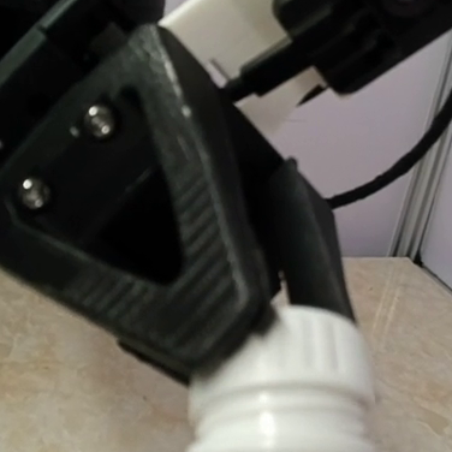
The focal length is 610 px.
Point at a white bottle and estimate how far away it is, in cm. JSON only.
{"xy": [277, 416], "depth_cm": 8.0}
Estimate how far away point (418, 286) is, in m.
0.82
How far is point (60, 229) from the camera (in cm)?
12.8
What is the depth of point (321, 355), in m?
0.09
